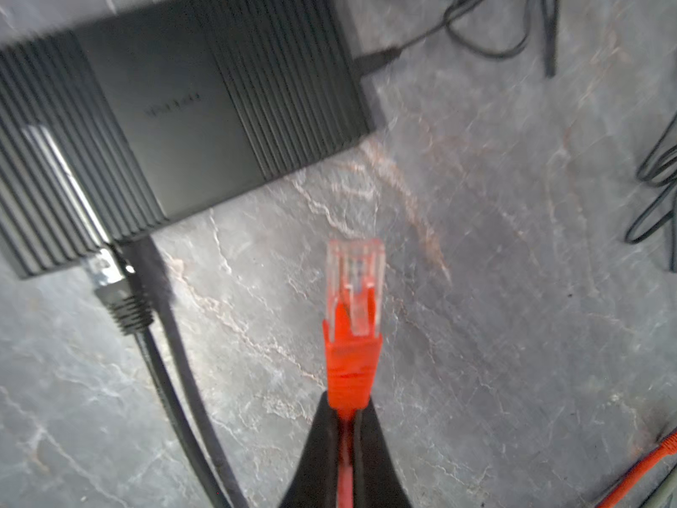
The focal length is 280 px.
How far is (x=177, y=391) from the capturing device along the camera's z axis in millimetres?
143

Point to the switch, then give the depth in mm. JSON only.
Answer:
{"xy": [151, 123], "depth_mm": 102}

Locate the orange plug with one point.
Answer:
(353, 308)

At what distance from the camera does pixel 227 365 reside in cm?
14.7

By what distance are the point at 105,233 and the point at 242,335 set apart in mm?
71

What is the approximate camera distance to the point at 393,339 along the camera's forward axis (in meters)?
0.165

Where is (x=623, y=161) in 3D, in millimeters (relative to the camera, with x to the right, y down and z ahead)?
(187, -57, 183)

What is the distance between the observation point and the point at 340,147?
0.118 meters

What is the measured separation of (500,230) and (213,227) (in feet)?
0.525

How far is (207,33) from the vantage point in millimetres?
101

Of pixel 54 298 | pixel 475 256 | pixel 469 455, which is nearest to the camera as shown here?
pixel 54 298

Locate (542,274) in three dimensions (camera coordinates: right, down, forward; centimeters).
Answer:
(13.1, 1.2, 18.2)

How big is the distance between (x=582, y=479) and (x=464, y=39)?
11.73 inches

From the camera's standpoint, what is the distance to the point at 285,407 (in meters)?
0.156

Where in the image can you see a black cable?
(129, 303)

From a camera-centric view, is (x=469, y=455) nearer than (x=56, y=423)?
No

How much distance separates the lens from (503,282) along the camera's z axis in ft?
0.577

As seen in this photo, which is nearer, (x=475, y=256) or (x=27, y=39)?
(x=27, y=39)

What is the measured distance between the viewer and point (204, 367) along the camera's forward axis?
0.473 feet

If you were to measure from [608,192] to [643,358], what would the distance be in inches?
4.95
